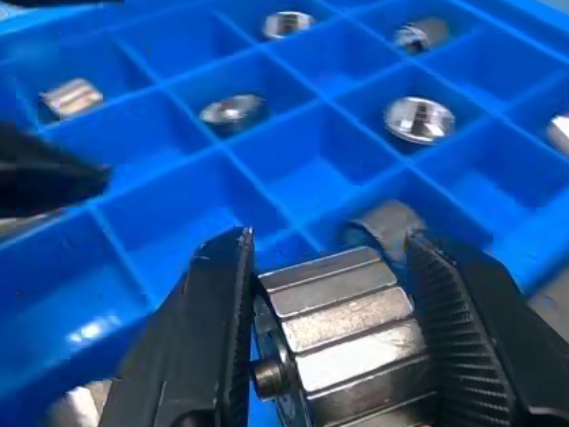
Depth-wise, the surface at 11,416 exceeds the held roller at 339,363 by 3 inches.
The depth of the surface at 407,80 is 10 inches.
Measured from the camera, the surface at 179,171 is 8 inches away.
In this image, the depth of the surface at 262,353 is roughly 4 inches.
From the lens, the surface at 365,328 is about 3 inches away.
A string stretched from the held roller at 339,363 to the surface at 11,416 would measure 5 inches.
